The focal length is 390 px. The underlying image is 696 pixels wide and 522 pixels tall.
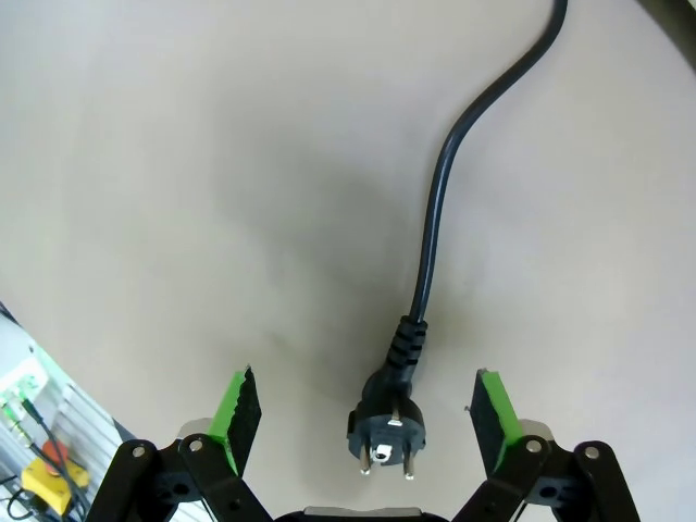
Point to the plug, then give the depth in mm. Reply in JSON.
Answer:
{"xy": [386, 418], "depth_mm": 157}

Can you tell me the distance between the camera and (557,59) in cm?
15.1

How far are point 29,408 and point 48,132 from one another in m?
0.368

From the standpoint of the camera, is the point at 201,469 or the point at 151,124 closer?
the point at 201,469

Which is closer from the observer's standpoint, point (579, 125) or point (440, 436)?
point (579, 125)

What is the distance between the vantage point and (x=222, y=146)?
0.172 meters

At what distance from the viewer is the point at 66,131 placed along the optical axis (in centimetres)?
17.5

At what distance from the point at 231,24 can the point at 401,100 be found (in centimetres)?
9.1

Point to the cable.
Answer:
(434, 206)

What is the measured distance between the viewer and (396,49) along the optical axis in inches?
6.20

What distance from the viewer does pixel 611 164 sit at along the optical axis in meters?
0.160

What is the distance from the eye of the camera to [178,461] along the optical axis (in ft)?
0.301

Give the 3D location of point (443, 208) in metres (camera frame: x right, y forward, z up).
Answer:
(0.042, 0.172, 0.028)

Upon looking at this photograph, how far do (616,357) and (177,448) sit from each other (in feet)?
0.711

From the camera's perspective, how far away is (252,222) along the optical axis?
18.0 centimetres

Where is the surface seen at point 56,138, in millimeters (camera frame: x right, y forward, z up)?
(-171, 176, 77)

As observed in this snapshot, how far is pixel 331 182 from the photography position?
173 millimetres

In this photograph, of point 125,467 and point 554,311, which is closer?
point 125,467

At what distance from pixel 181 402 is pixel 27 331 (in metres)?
0.130
